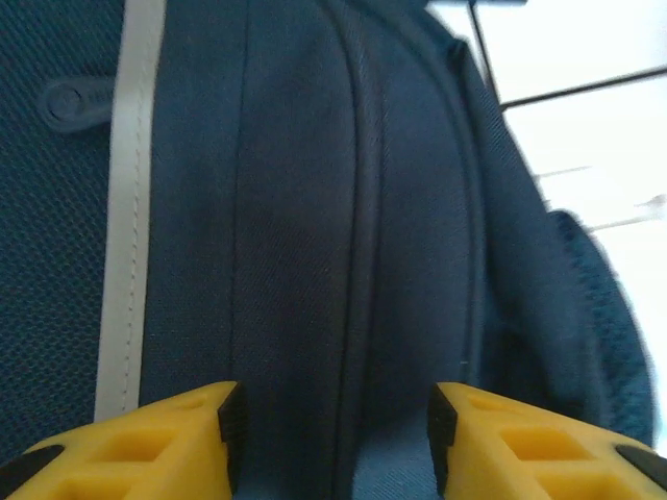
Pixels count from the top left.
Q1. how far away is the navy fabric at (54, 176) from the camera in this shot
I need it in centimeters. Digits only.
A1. 9.8

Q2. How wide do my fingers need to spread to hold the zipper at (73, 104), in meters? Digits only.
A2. 0.018

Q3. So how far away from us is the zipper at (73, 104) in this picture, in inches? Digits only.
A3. 3.9

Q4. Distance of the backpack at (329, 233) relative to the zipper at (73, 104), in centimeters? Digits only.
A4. 6.9

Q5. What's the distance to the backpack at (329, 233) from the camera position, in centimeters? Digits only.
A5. 9.8

